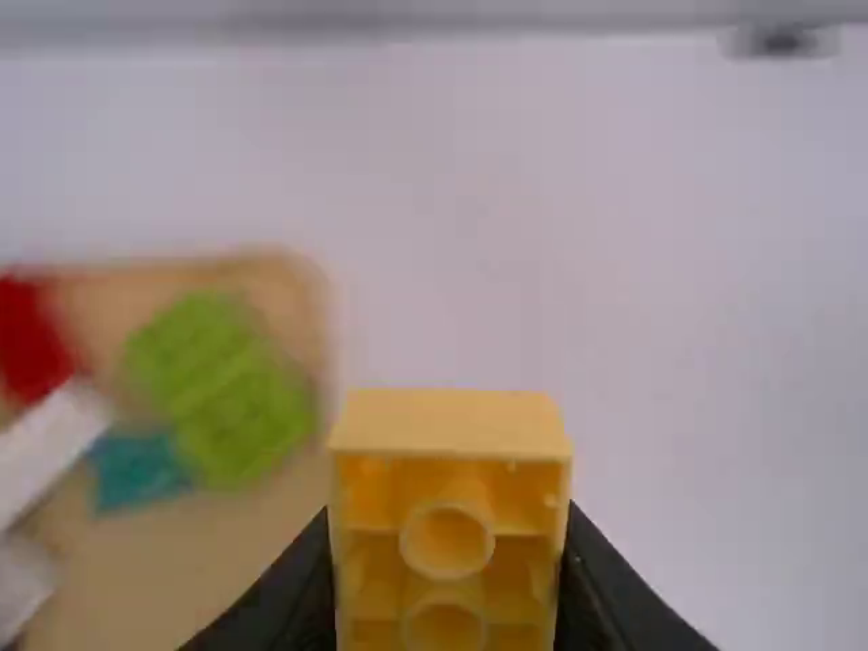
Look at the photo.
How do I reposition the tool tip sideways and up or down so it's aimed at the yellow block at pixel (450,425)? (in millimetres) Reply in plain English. Before approaching the yellow block at pixel (450,425), the arm must first move 0 mm to the right and 25 mm up.
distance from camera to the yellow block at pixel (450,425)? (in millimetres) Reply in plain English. The distance between the lens and the yellow block at pixel (450,425) is 80 mm.
